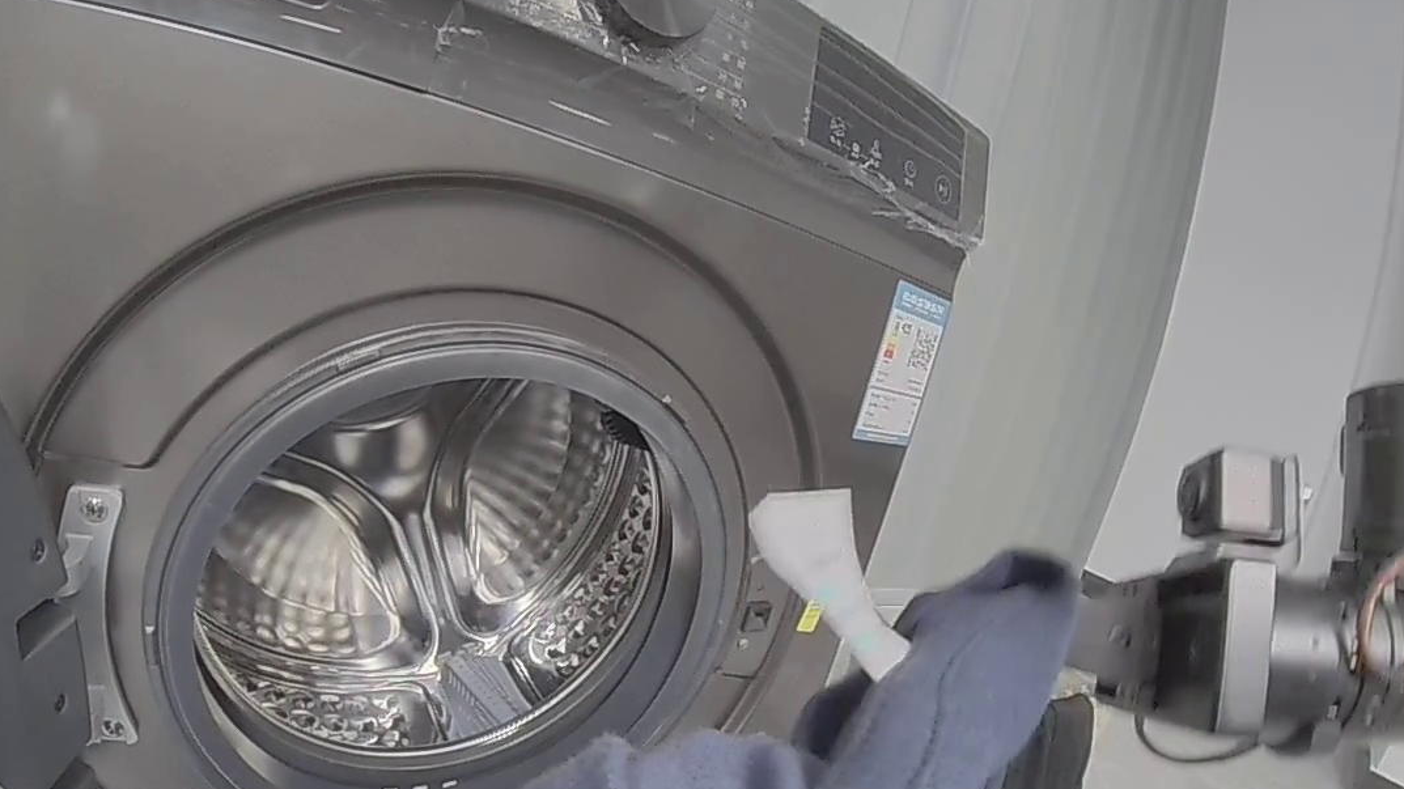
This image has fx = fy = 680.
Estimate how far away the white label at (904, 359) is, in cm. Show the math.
Actual size ≈ 11.3 cm
Edge pixels: (880, 442), (925, 290)
Size in pixels = √((925 - 880)² + (442 - 290)²) = 159 px
Depth = focal length × actual size / size in pixels = 680 × 11.3 / 159 = 48.3 cm
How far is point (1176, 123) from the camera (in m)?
1.88
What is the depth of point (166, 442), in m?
0.23
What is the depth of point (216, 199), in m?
0.22
